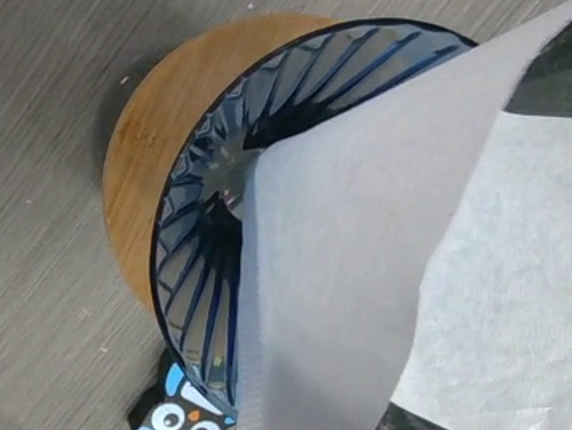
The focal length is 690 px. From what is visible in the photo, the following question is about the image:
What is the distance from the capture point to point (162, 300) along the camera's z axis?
14.2 centimetres

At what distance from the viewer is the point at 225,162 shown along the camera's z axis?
0.570 feet

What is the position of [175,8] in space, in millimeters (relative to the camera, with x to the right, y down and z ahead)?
(-51, -93, 320)

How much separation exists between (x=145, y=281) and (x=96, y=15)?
0.536 ft

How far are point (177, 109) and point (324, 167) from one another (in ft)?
0.20

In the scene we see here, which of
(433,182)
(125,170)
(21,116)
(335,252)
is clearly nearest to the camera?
(433,182)

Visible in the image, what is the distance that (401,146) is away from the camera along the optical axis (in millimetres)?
118

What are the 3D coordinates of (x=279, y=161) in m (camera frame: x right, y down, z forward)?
(-0.002, -0.012, 0.166)

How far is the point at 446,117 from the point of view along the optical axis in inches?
4.30

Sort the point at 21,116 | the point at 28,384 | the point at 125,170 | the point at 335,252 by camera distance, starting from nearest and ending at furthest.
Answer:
the point at 335,252, the point at 125,170, the point at 21,116, the point at 28,384

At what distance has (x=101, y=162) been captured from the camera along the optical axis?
1.056ft

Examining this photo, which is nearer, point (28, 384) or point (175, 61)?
point (175, 61)

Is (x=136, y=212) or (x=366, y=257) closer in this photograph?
(x=366, y=257)

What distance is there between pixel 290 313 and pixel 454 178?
48 mm

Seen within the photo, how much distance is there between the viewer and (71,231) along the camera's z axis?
1.063 feet

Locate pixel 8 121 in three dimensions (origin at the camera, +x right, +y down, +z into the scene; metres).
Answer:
(-0.126, -0.043, 0.302)

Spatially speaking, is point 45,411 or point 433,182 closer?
point 433,182

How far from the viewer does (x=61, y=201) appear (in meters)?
0.32

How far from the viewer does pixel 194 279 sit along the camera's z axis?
0.16 m

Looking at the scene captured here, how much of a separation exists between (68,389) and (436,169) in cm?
28.7

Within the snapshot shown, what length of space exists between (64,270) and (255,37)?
183mm

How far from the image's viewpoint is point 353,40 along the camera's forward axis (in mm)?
147

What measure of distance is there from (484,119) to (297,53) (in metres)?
0.05
